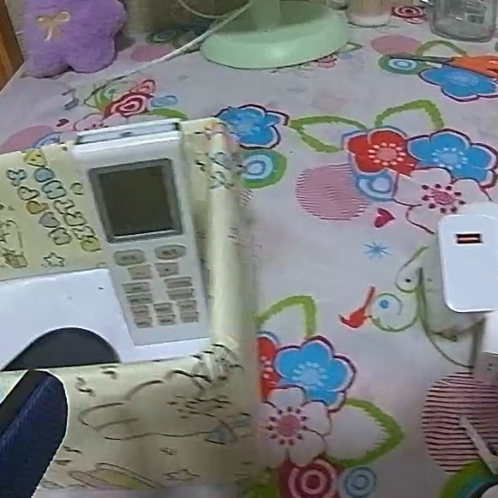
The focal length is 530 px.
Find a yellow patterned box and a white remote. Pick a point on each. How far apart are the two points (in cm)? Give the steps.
Yellow patterned box: at (149, 425), depth ≈ 16.9 cm
White remote: at (130, 165), depth ≈ 20.2 cm
Gap across the image ≈ 9.4 cm
Depth gap = 20.2 − 16.9 = 3.3 cm
Distance = √(gap across the image² + depth gap²) = √(9.4² + 3.3²) = 10.0 cm
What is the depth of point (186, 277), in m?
0.243
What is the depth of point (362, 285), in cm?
30.2
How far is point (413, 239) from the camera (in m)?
0.325
